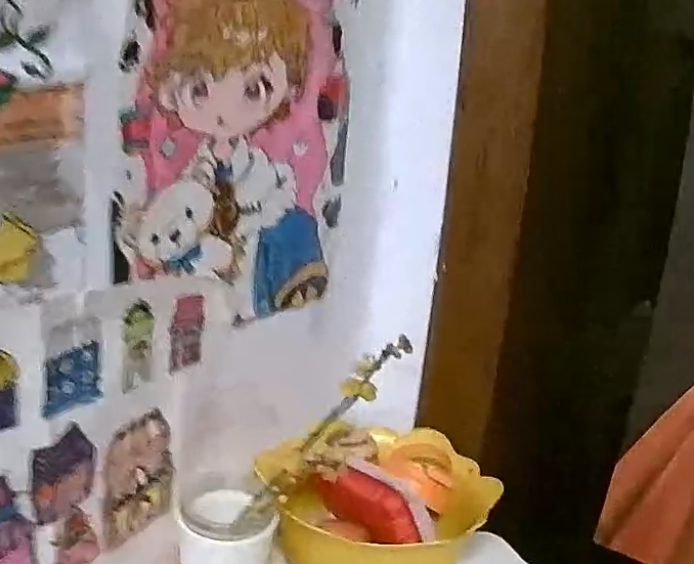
Q: Out of the point at (456,456) and the point at (17,335), which is closer in? Reply in plain English.
A: The point at (17,335) is closer to the camera.
Q: Find the depth of the point at (82,245). In inches, please. Round it. Reply in plain English.
A: I'd say 19in.
Q: Please estimate how far the point at (610,88) lies from the point at (17,335). In inches, please. Round it. Reply in plain English.
A: Estimated: 27in.
Q: Depth of the point at (104,175) from the viewer? In inches, please. Round it. Reply in plain English.
A: Close to 19in.
Q: Estimate the camera's range to the point at (90,485). In inches, please. Round it. Reply in plain English.
A: 20in.
Q: The point at (610,88) closer than 60in to the lens?
A: yes
Q: Please tell me the depth of the point at (686,192) as seen from the camera. In inches, please. Round it. Reply in plain English.
A: Around 32in.
Q: Measure the point at (686,192) to the point at (456,456), straight line. In inches, please. Round it. Reply in plain English.
A: About 16in apart.
